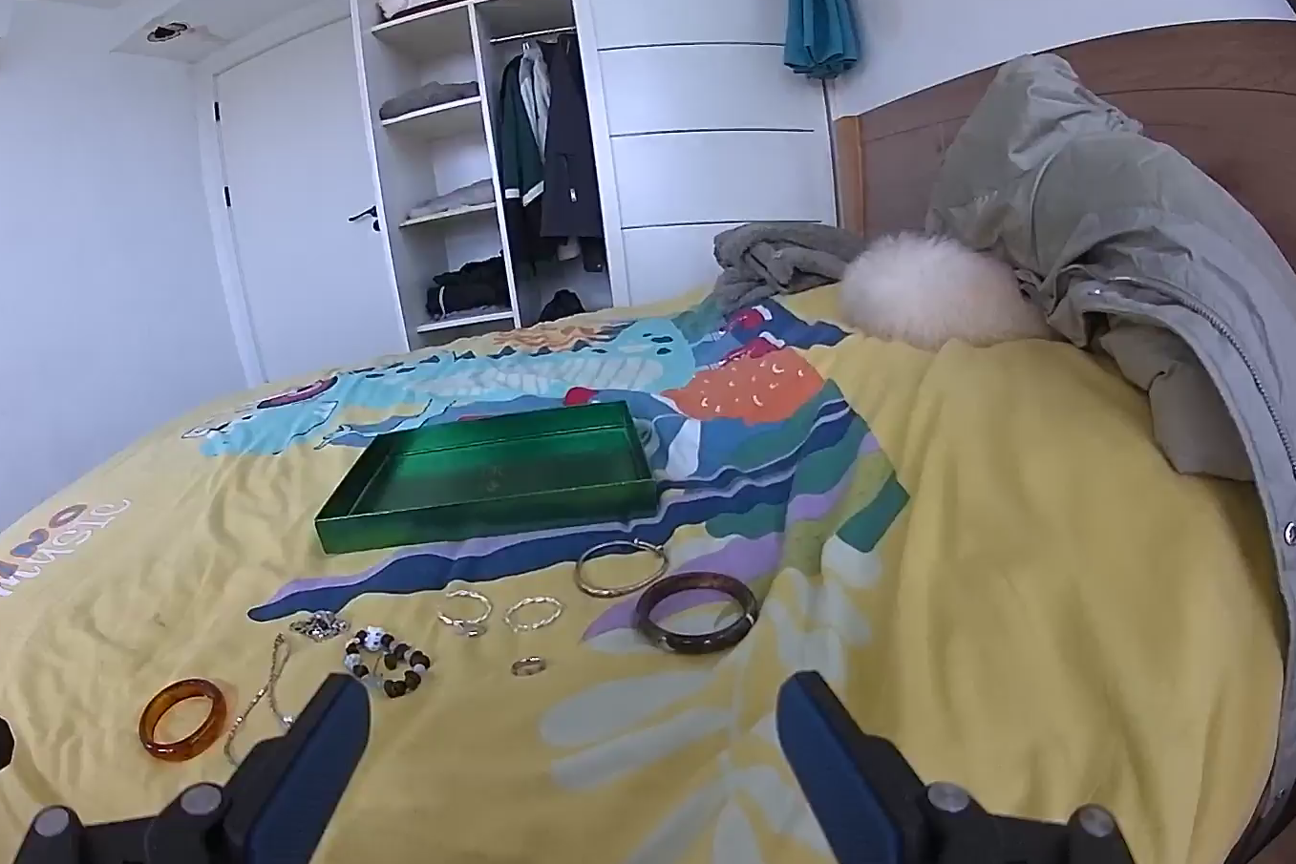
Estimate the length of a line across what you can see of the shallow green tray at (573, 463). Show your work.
Physical size ≈ 31.9 cm
Edges: (334, 493), (645, 458)
Apparent size = √((645 − 334)² + (493 − 458)²) = 313 px
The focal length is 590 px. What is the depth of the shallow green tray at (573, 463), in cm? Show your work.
Distance = focal length × physical size ÷ apparent size = 590 × 31.9 ÷ 313 = 60.1 cm
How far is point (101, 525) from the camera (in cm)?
66.3
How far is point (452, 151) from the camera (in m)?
2.02
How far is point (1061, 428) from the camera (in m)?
0.26
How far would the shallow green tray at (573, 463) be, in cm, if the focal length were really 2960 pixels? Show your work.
Distance = focal length × physical size ÷ apparent size = 2960 × 31.9 ÷ 313 = 301.7 cm
